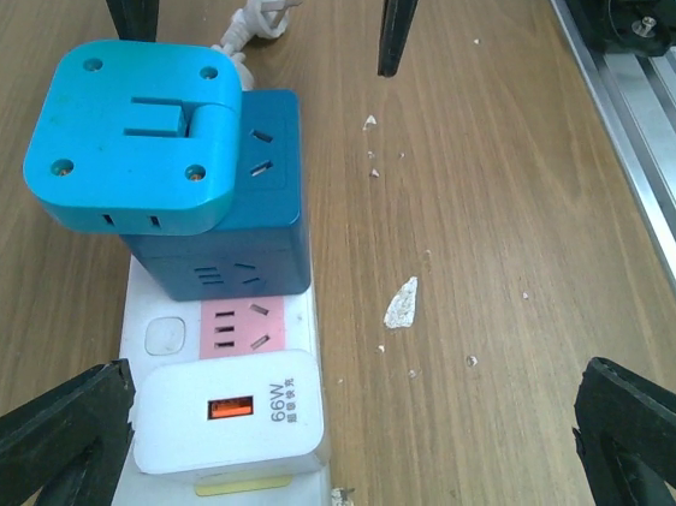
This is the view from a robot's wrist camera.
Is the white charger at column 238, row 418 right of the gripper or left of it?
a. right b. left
b. left

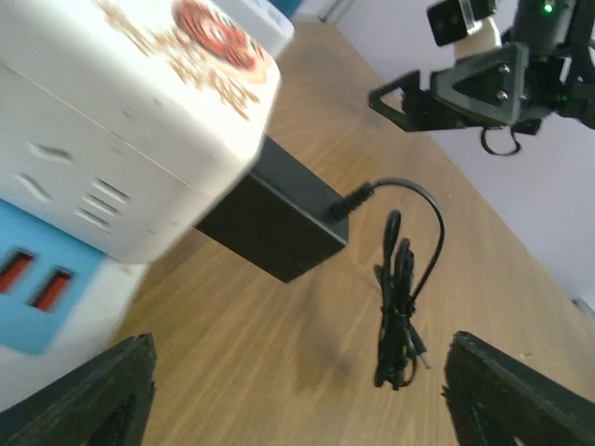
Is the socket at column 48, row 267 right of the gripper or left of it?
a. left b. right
a. left

